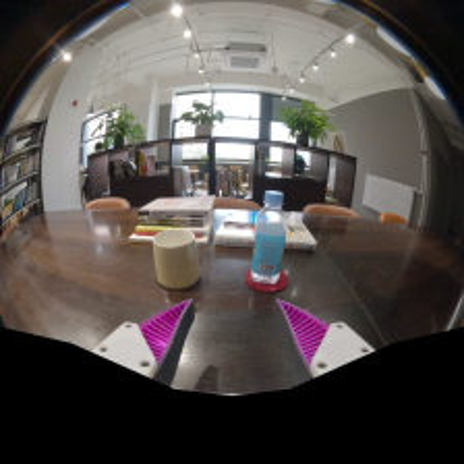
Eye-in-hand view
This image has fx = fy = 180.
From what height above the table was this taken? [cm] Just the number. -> 22.3
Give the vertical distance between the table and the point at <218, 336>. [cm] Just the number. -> 0.0
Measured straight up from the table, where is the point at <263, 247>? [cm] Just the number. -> 8.3
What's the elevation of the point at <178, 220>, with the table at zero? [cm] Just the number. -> 5.3
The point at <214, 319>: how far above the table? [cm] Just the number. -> 0.0
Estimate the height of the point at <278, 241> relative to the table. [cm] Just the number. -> 9.4
